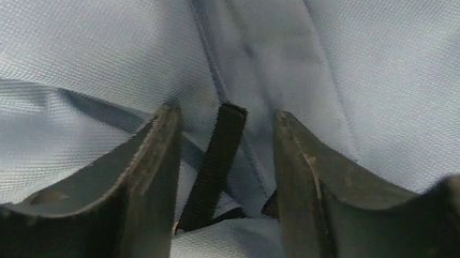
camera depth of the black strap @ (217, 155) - 0.14 meters
